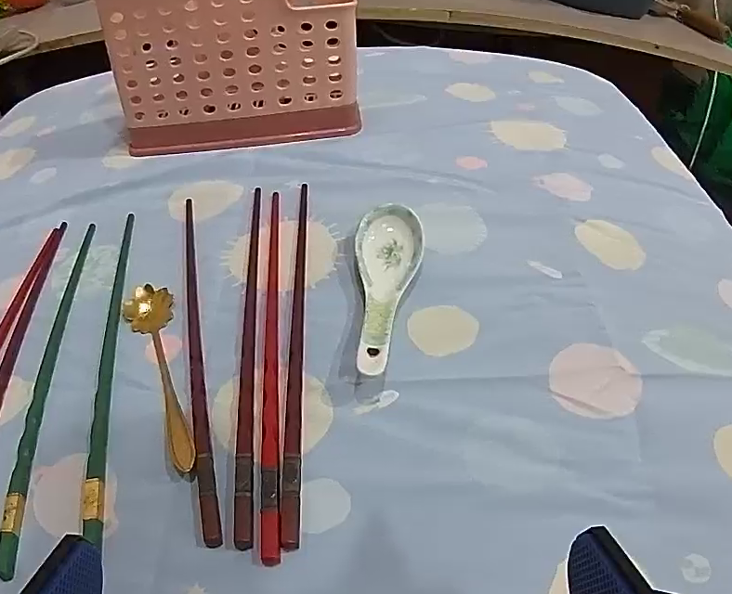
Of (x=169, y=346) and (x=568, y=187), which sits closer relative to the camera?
(x=169, y=346)

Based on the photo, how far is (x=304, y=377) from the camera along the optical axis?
0.263m

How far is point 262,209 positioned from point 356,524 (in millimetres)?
217

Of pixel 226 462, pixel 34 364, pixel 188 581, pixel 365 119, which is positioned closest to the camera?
pixel 188 581

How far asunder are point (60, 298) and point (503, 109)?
38.3 cm

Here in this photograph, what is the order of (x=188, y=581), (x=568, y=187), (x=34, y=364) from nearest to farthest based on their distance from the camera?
(x=188, y=581) < (x=34, y=364) < (x=568, y=187)

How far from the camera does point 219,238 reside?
339 millimetres

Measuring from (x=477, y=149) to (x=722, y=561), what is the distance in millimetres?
322

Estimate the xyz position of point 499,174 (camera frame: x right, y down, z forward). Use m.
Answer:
(0.093, -0.087, 0.390)

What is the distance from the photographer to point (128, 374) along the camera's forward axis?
26.4cm

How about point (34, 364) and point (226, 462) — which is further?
point (34, 364)

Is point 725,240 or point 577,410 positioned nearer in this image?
point 577,410

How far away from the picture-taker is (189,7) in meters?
0.353

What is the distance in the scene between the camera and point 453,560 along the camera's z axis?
19.8cm

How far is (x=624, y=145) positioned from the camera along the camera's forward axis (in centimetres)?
44.9

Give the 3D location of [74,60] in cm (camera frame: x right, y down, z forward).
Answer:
(-39.9, -34.8, 69.0)

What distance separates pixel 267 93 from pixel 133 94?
10.3cm

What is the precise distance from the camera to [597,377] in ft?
0.857

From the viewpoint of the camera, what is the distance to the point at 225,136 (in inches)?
16.71

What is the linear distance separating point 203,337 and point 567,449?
0.597 feet

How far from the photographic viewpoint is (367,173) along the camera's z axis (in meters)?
0.389

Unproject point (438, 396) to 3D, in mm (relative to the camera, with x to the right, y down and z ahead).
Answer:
(33, 44, 254)

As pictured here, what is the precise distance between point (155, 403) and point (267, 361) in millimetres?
56
